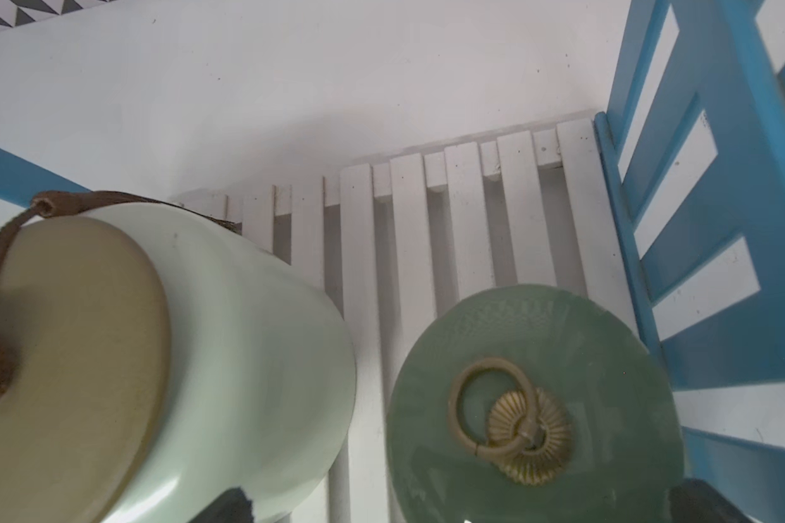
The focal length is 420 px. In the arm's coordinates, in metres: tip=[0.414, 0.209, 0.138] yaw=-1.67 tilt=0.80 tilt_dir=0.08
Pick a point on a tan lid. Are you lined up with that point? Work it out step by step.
Tan lid: pixel (82, 367)
Spot straight below the gripper: (461, 480)
Error right in the image ≈ -0.112 m
Error up in the image ≈ 0.028 m
Image right, in the arm's axes = (cos(yaw), sin(yaw)) = (cos(-1.67), sin(-1.67)) = (-0.099, -0.995)
Image up, in the arm's axes = (-sin(yaw), cos(yaw)) = (0.995, -0.099)
Move = error right · image right + error up · image up = -0.112 · (-0.099, -0.995) + 0.028 · (0.995, -0.099) = (0.039, 0.109) m
Goal = tip + move = (0.414, 0.209) + (0.039, 0.109) = (0.453, 0.318) m
Distance to move = √(0.039² + 0.109²) = 0.116 m
Lined up (within 0.02 m)? 0.116 ≥ 0.02, so no
